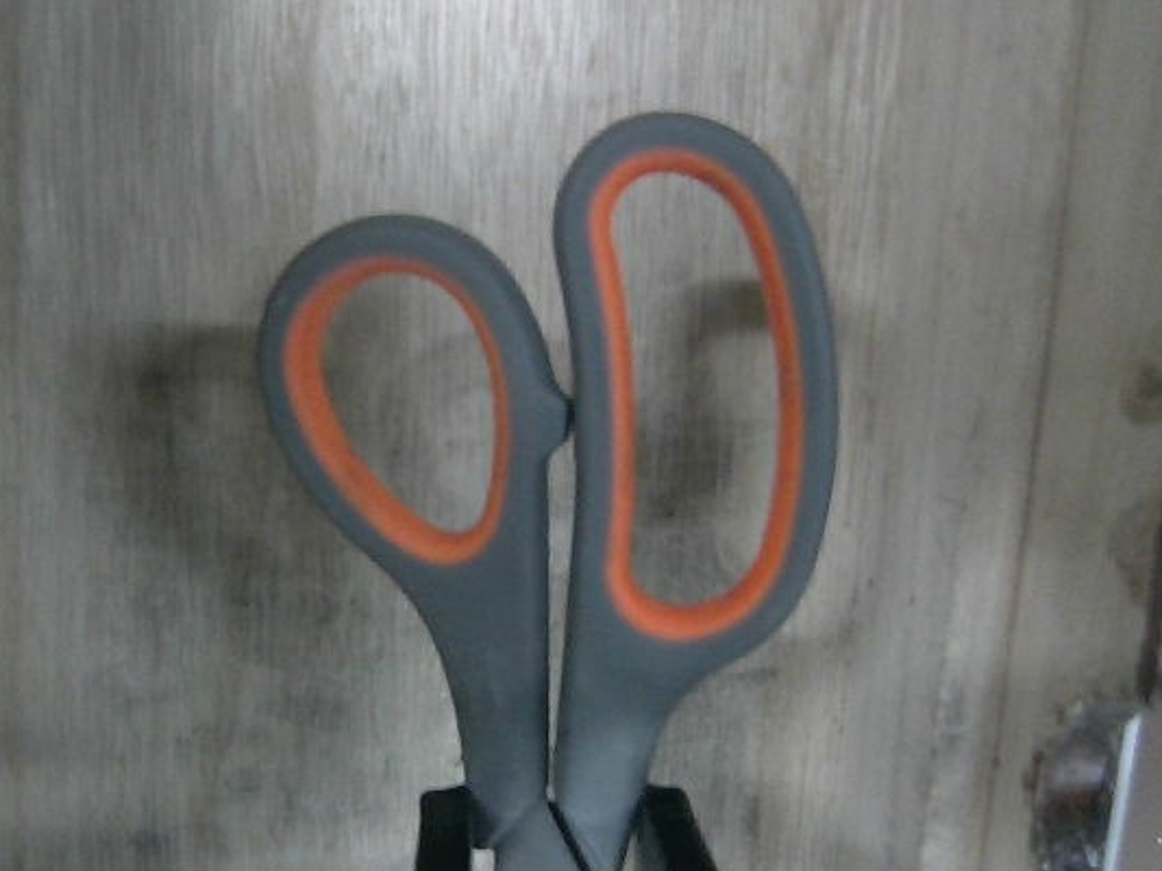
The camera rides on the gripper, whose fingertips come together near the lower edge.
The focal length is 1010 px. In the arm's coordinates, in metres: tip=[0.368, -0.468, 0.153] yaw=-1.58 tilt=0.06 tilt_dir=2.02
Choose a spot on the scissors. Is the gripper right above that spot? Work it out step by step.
Scissors: at (638, 649)
Spot straight below the gripper: (551, 848)
Gap right in the picture ≈ 0.013 m
Gap up in the picture ≈ 0.039 m
Picture right, in the arm's axes = (cos(yaw), sin(yaw)) = (cos(-1.58), sin(-1.58)) = (-0.009, -1.000)
Picture up, in the arm's axes = (-sin(yaw), cos(yaw)) = (1.000, -0.009)
Move = gap right × picture right + gap up × picture up = 0.013 × (-0.009, -1.000) + 0.039 × (1.000, -0.009) = (0.039, -0.013) m
Goal = tip + move = (0.368, -0.468) + (0.039, -0.013) = (0.407, -0.481) m
Length of the move = √(0.039² + (-0.013)²) = 0.041 m
Lined up (within 0.02 m)? 0.041 ≥ 0.02, so no
